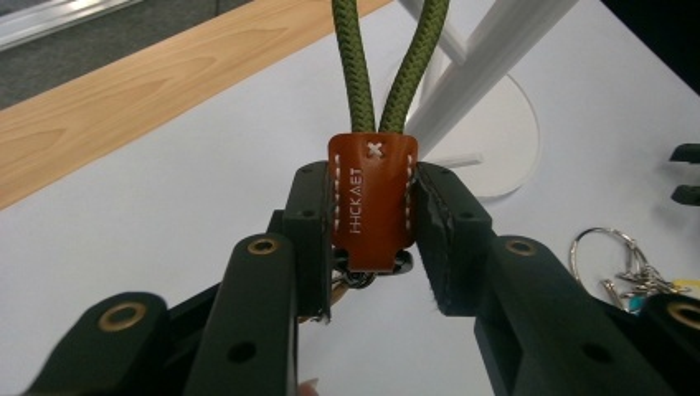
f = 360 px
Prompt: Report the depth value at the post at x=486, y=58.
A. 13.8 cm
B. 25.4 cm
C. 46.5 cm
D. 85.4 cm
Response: A. 13.8 cm

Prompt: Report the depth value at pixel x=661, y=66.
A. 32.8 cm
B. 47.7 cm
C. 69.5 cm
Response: B. 47.7 cm

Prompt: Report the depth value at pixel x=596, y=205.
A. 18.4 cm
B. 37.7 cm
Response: B. 37.7 cm

